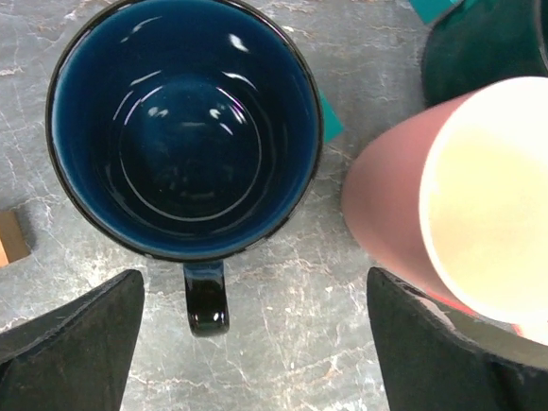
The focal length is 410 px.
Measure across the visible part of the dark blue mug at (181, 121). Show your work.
Physical span ~ 8.9 cm
Edges: (89, 22), (280, 227)
Span in pixels = sqrt((280 - 89)**2 + (227 - 22)**2) = 280 px
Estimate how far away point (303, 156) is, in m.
0.148
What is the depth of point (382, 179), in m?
0.158
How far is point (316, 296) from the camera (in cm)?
23.3
